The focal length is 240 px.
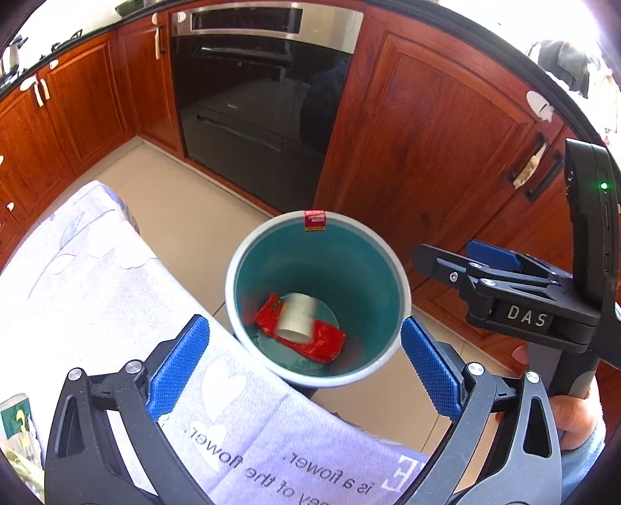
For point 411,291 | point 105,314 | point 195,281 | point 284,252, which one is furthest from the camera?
point 195,281

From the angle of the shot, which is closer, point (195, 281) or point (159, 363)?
point (159, 363)

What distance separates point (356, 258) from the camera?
369 mm

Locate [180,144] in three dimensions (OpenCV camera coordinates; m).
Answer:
(-0.491, -0.430, 0.793)

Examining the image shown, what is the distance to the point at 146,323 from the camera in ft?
0.573

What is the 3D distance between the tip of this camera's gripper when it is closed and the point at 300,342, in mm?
354

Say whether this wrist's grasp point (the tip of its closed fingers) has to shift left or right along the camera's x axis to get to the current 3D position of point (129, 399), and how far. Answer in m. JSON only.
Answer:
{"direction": "left", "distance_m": 0.051}

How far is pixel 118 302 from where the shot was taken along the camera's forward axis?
0.177m

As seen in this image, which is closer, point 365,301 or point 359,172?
point 365,301

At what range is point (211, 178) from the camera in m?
0.845

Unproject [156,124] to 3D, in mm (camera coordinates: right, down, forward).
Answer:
(-643, -561, 790)

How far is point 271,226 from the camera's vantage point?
1.027 feet

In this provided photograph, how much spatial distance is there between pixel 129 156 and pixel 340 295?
128.4cm

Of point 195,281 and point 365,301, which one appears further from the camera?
point 195,281

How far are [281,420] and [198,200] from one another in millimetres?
886

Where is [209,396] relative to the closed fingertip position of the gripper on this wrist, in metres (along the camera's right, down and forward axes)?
(-0.074, 0.080, 0.023)

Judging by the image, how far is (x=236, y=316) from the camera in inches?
9.51

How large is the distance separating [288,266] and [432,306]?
48.8 centimetres

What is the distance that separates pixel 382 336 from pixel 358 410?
1.392 ft

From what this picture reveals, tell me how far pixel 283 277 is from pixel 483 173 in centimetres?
41.7

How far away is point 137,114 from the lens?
0.816 metres

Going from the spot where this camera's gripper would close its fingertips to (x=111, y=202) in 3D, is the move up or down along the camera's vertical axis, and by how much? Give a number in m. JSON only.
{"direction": "up", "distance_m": 0.103}

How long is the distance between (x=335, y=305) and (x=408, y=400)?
44.3 cm

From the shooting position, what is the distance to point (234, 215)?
33.58 inches

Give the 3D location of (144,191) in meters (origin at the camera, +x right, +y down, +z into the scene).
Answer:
(-0.699, -0.267, 0.859)

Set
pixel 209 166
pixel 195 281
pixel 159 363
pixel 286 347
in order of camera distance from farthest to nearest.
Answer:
pixel 209 166, pixel 195 281, pixel 286 347, pixel 159 363

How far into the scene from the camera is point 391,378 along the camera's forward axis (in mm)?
618
